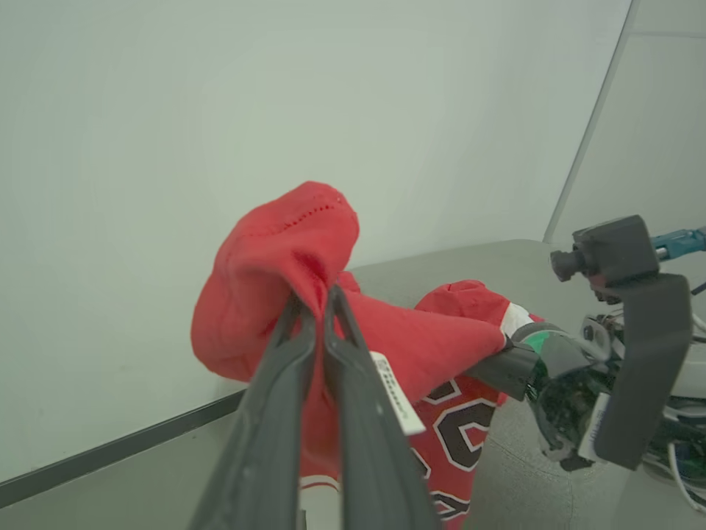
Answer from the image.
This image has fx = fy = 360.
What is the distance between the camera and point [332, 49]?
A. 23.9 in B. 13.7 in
A.
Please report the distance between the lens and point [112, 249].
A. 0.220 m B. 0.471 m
B.
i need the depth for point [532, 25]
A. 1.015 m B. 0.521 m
A.
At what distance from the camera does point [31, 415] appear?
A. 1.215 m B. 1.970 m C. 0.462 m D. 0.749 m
C.
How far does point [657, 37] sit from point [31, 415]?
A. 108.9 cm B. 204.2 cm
B.
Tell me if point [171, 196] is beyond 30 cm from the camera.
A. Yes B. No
A.
